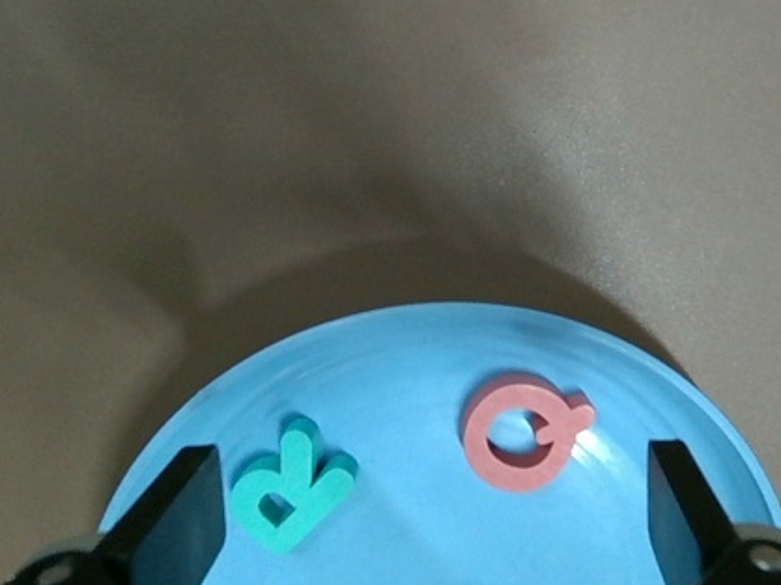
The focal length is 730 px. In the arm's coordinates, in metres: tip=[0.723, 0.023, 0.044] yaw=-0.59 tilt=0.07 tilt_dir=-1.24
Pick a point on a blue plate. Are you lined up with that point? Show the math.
Blue plate: at (425, 546)
Spot straight below the gripper: (436, 380)
Offset right in the image ≈ -0.005 m
Offset up in the image ≈ -0.053 m
Image right, in the arm's axes = (cos(yaw), sin(yaw)) = (cos(-0.59), sin(-0.59)) = (0.831, -0.556)
Image up, in the arm's axes = (-sin(yaw), cos(yaw)) = (0.556, 0.831)
Move = offset right × image right + offset up × image up = -0.005 × (0.831, -0.556) + (-0.053) × (0.556, 0.831) = (-0.034, -0.041) m
New position = tip + move = (0.723, 0.023) + (-0.034, -0.041) = (0.689, -0.018) m
Distance to move = √((-0.034)² + (-0.041)²) = 0.053 m
Lined up (within 0.02 m)? 0.053 ≥ 0.02, so no
